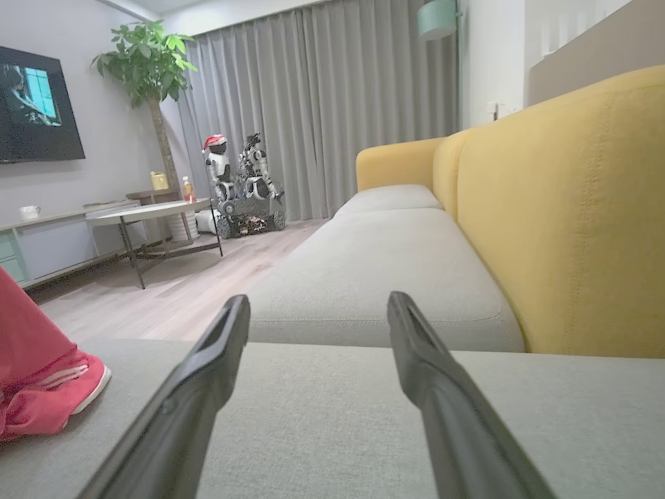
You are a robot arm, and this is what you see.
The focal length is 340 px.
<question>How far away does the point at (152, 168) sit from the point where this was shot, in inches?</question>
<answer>Roughly 133.8 in</answer>
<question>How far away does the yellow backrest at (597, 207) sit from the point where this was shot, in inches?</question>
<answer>Roughly 17.3 in</answer>
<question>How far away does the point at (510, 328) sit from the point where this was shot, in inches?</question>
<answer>Roughly 22.6 in</answer>
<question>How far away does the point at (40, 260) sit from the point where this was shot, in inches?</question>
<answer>Roughly 76.8 in</answer>
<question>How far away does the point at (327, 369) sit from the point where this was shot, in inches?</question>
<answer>Roughly 15.0 in</answer>
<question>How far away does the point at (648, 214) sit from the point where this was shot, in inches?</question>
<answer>Roughly 16.5 in</answer>
